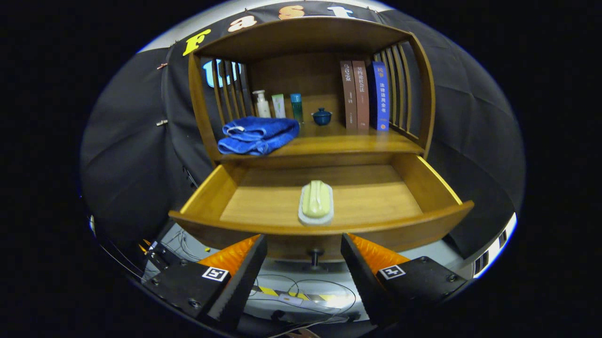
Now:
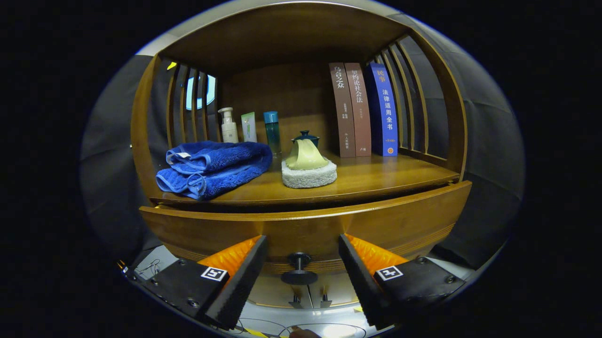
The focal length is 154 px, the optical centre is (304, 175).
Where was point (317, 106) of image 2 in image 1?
[331, 88]
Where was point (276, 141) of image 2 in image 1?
[300, 114]
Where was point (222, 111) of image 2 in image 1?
[256, 92]
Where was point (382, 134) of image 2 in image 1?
[377, 115]
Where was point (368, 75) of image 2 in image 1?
[370, 71]
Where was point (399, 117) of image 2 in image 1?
[392, 102]
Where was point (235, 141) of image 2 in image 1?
[268, 114]
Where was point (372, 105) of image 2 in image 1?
[372, 93]
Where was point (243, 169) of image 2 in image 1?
[283, 136]
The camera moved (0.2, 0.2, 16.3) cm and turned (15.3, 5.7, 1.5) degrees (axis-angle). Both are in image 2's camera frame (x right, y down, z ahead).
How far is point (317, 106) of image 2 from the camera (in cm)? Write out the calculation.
In image 1: (331, 88)
Lens distortion: too large to triangulate
Estimated depth ≈ 44.0 cm
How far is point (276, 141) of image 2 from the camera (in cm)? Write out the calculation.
In image 1: (300, 114)
Lens distortion: too large to triangulate
Estimated depth ≈ 40.6 cm
